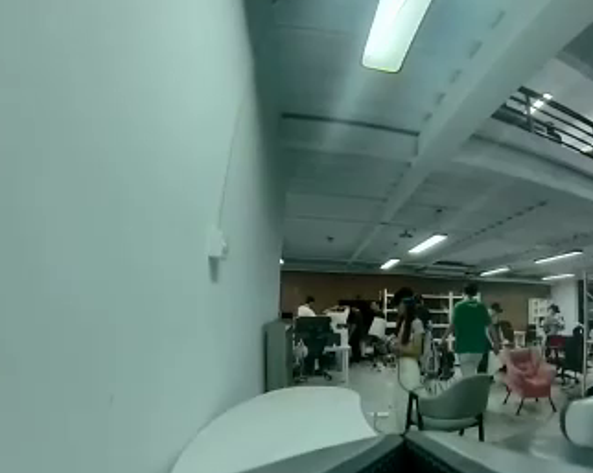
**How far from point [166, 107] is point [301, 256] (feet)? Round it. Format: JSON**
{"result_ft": 16}

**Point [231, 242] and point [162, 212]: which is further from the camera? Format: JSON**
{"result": "point [231, 242]"}

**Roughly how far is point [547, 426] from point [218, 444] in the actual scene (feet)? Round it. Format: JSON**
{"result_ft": 11}

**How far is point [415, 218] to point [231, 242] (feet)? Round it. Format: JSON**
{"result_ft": 11}

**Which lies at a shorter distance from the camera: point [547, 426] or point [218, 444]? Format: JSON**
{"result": "point [218, 444]"}

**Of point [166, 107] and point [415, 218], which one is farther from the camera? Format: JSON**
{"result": "point [415, 218]"}

